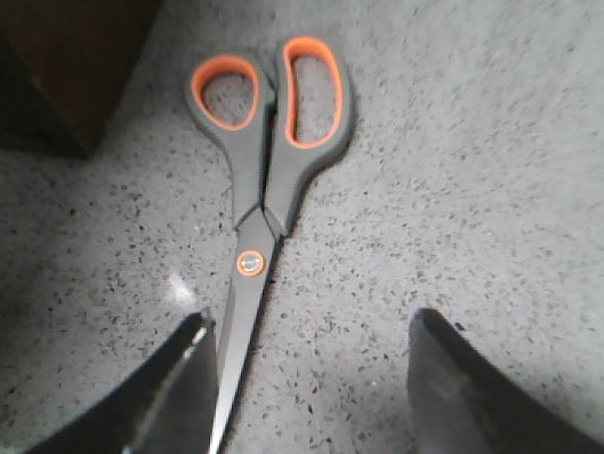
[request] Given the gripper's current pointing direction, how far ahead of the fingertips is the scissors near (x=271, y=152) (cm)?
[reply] Approx. 13.8 centimetres.
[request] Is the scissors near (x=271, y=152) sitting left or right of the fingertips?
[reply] I'm going with left.
